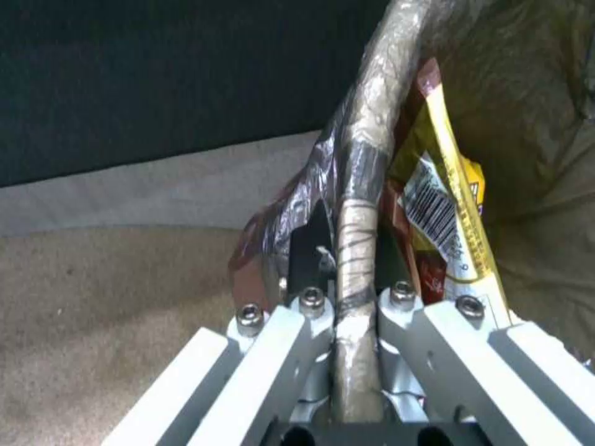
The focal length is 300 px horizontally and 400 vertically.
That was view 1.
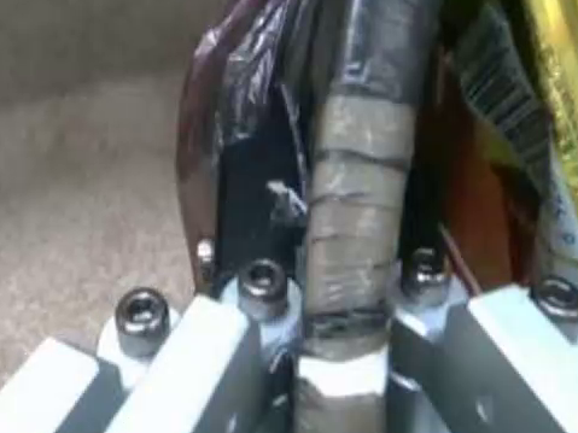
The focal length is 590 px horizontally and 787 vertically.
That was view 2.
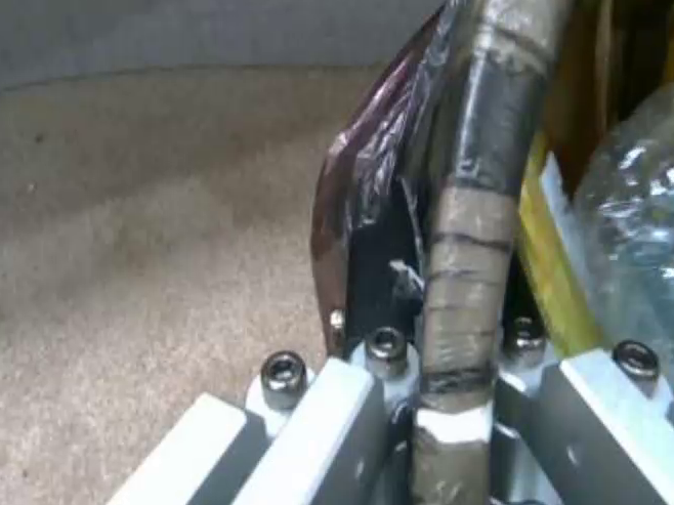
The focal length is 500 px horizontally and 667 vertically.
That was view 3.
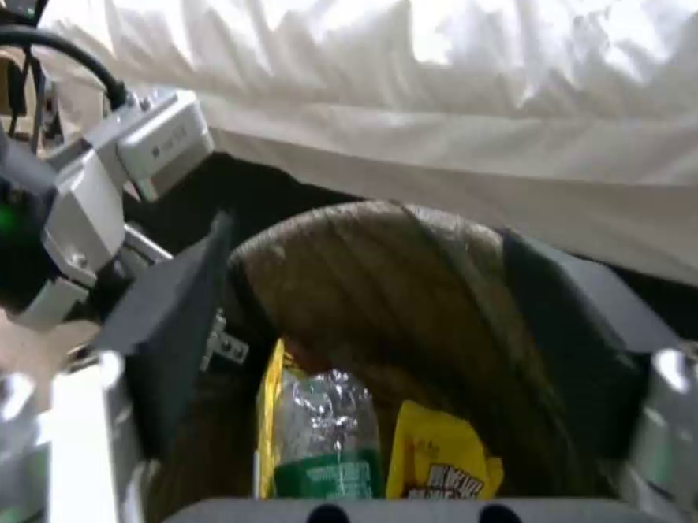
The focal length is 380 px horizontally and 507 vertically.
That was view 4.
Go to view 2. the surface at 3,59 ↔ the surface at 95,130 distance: 0.091 m.
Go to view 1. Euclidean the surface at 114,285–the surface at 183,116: 0.250 m.
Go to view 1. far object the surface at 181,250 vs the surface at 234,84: The surface at 181,250.
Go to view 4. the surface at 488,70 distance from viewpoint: 0.303 m.
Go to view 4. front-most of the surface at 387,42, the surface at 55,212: The surface at 55,212.
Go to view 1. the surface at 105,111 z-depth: 0.224 m.
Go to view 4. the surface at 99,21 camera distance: 0.480 m.
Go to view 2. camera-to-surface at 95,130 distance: 0.408 m.
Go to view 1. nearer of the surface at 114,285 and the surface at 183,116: The surface at 183,116.
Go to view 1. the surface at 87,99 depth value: 0.217 m.
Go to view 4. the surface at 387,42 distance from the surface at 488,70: 0.088 m.
